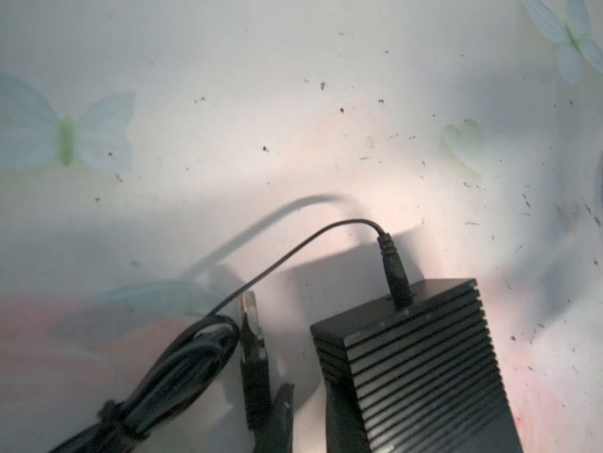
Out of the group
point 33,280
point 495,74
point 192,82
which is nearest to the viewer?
point 33,280

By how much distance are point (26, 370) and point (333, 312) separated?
0.339ft

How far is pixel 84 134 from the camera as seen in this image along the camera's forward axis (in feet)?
0.31

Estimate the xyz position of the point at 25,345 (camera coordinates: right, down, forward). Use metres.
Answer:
(-0.085, 0.034, 0.077)

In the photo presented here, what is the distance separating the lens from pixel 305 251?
111 millimetres

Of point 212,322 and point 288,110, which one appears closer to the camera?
point 212,322

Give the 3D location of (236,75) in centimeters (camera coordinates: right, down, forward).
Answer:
(-2.9, -6.2, 11.9)

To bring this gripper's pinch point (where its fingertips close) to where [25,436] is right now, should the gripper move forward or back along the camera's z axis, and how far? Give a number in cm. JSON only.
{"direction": "back", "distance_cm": 1.8}

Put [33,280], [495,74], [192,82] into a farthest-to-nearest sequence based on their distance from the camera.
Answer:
1. [495,74]
2. [192,82]
3. [33,280]

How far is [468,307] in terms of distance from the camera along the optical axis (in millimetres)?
96

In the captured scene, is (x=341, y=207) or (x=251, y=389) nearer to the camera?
(x=251, y=389)

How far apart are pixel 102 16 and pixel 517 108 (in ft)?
0.79

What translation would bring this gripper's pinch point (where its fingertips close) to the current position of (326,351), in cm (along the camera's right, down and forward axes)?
(0.8, -1.5, 0.1)

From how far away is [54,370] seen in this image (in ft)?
0.25

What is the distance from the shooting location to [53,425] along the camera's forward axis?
0.07 meters

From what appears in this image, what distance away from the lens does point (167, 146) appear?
103 mm

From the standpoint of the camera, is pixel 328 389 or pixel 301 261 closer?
pixel 328 389

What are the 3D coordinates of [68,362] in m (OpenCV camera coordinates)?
(-0.074, 0.040, 0.079)

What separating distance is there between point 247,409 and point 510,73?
255mm

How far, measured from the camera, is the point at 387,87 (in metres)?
0.15

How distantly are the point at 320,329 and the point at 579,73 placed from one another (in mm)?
303

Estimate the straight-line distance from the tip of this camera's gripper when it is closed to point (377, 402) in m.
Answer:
0.03

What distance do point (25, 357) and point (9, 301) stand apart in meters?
0.02

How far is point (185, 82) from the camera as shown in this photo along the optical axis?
111 mm

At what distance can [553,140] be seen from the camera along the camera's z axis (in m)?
0.19

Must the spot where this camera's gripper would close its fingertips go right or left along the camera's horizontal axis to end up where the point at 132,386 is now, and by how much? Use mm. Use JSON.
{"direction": "left", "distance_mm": 57}

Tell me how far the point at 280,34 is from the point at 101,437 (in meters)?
0.16
